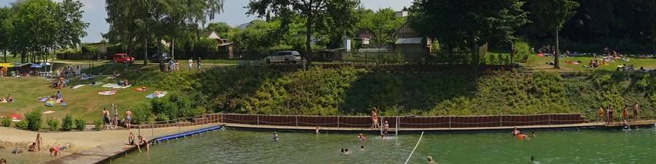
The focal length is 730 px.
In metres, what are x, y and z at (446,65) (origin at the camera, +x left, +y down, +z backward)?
(-9.46, -1.29, -56.97)

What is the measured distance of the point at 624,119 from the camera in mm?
46311

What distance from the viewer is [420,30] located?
5721 cm

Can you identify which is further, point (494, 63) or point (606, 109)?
point (494, 63)

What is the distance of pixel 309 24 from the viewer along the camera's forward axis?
60667 millimetres

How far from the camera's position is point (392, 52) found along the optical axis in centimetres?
5943

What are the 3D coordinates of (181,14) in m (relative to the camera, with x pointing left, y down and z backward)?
(12.11, -5.71, -63.42)

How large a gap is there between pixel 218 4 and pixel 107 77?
11988 mm

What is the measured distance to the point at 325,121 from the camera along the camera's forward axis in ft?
157

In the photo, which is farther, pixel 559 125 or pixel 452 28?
pixel 452 28

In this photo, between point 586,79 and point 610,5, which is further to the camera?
point 610,5

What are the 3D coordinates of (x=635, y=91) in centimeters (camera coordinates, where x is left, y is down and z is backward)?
(-2273, 73, -5169)

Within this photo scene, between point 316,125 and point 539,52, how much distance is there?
32976 mm

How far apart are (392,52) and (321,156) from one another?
2400 cm

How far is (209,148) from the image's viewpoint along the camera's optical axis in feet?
132

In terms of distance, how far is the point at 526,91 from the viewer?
52.1m

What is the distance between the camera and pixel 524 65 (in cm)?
5799

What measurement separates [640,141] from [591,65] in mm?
20323

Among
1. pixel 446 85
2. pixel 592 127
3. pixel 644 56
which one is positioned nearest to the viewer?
pixel 592 127

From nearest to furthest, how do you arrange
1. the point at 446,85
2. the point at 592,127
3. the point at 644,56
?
1. the point at 592,127
2. the point at 446,85
3. the point at 644,56

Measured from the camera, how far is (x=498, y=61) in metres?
59.3

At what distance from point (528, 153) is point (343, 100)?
18.5 metres

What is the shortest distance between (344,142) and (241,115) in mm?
10215
